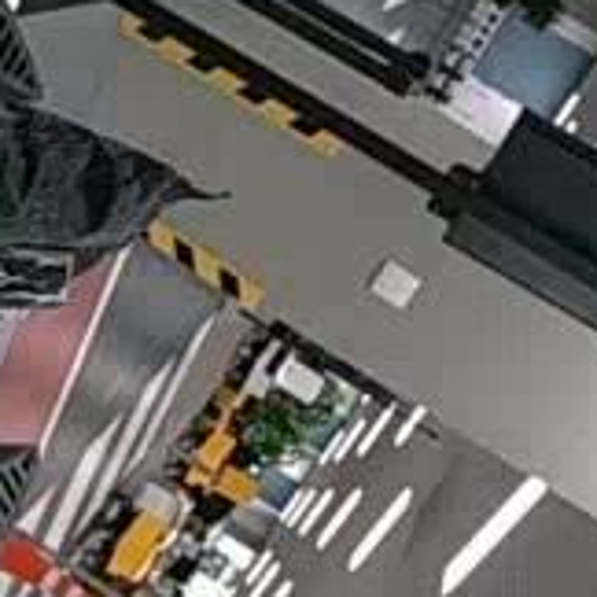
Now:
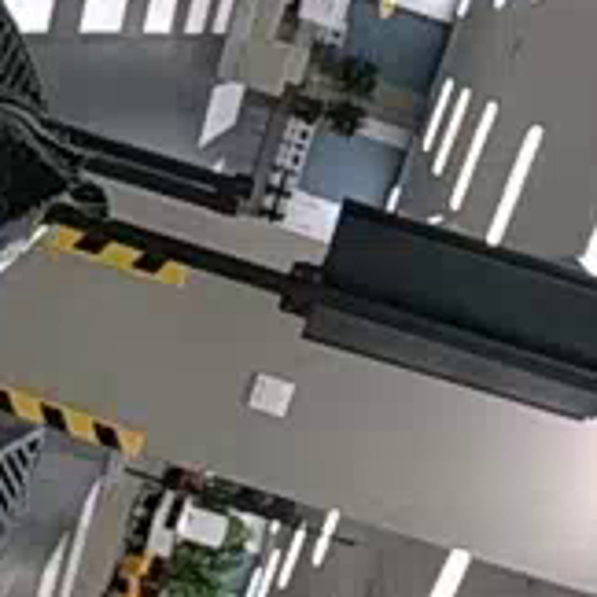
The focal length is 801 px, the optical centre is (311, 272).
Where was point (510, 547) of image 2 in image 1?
[594, 494]
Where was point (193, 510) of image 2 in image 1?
[294, 363]
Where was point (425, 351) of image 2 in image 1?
[567, 288]
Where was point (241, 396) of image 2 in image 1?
[366, 279]
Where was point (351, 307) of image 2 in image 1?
[502, 225]
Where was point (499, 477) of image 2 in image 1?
out of view
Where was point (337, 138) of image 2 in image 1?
[525, 28]
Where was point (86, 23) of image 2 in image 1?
out of view
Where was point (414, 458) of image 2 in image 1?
[522, 384]
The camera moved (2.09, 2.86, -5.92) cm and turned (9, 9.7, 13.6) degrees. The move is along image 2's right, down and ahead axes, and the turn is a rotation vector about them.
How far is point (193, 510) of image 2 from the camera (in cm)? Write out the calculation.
Same point in image 1: (294, 363)
Lens distortion: small
Without the rotation = (294, 363) rotated by (-9, -9.7, -13.6) degrees = (193, 514)
Disparity in y = 514 - 510 = 4 px, too small to triangulate
Depth by eye ≈ 944.2 cm
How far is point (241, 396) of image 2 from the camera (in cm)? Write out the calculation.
Same point in image 1: (366, 279)
Lens distortion: small
Without the rotation = (366, 279) rotated by (-9, -9.7, -13.6) degrees = (246, 408)
Disparity in y = 408 - 396 = 12 px
Pixels from centre = 408 - 272 = 136 px
Depth = (focal length × move down - pixels from centre × move ahead) / disparity = (801 × 2.86 - 136 × (-5.92)) / 12 = (2290.86 - (-805.12)) / 12 = 3095.98 / 12 = 258.0 cm
